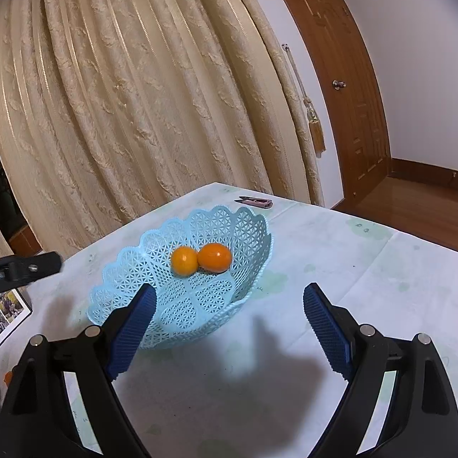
would the paler orange be more than 60 millimeters across -> nope
How far is the paler orange located at (184, 260) to the basket located at (251, 223) (millimetres)? Number only. -> 91
